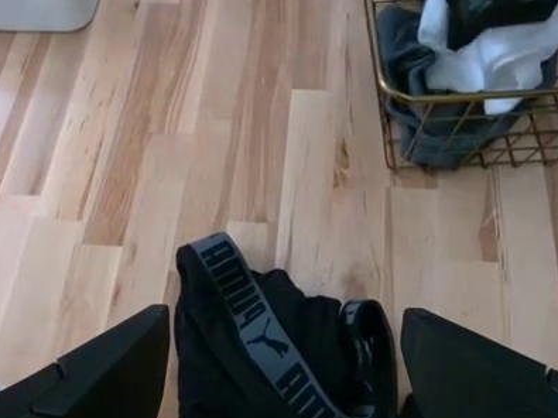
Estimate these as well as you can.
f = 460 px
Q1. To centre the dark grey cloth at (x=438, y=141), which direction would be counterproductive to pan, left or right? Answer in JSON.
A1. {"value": "left"}

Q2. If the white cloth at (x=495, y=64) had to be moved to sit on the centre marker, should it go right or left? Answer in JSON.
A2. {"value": "left"}

